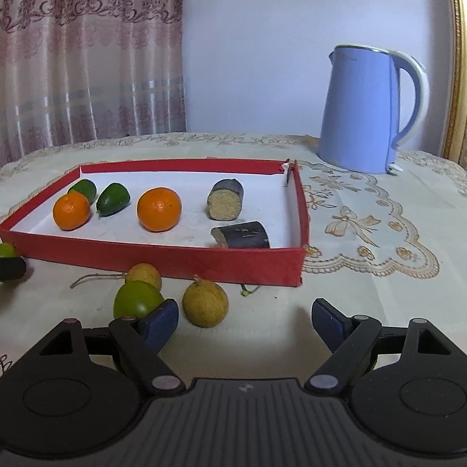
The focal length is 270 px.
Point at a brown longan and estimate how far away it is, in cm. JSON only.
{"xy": [206, 303], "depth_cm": 15.4}
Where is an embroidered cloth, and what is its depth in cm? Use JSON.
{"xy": [391, 230], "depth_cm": 26.6}
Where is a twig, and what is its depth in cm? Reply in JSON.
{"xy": [97, 275], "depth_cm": 19.5}
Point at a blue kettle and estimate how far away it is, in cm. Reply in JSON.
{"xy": [363, 111], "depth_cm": 38.3}
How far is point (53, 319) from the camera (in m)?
0.15
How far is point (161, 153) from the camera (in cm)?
49.0
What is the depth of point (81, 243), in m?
0.18
